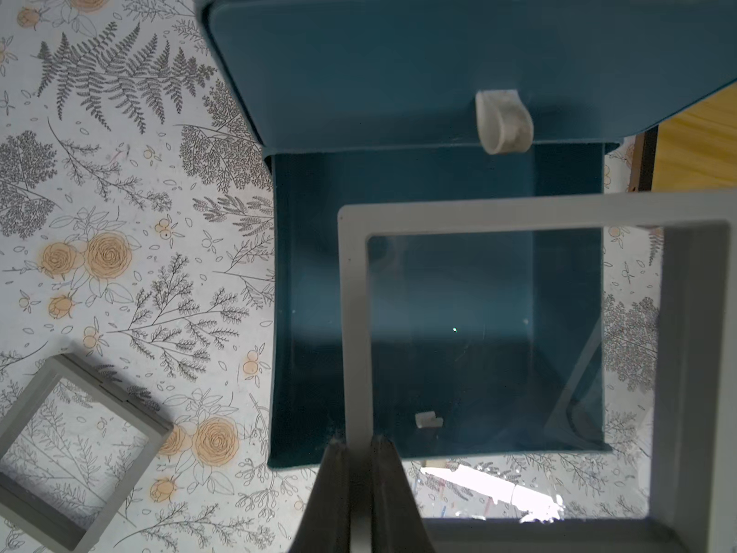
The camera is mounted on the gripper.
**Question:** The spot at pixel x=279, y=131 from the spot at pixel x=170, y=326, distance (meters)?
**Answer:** roughly 0.224 m

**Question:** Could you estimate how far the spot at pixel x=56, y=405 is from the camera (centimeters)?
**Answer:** roughly 25.2 cm

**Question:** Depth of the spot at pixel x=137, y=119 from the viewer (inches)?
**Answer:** roughly 10.8 in

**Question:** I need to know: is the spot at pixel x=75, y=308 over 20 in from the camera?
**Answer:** no

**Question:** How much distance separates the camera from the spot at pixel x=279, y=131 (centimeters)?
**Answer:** roughly 12.0 cm

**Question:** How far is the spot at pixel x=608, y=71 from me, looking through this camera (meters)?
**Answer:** roughly 0.106 m

